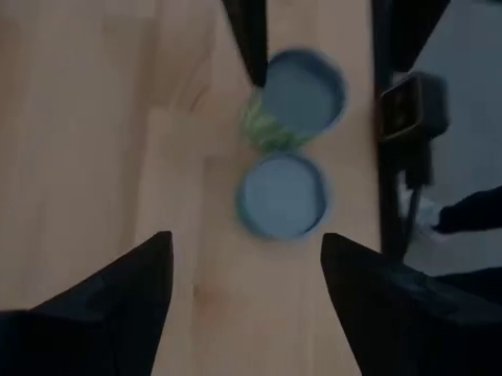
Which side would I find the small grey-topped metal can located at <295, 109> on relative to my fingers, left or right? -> right
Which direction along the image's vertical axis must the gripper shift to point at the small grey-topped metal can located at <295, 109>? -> up
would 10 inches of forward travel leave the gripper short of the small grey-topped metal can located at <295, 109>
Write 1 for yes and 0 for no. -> 0
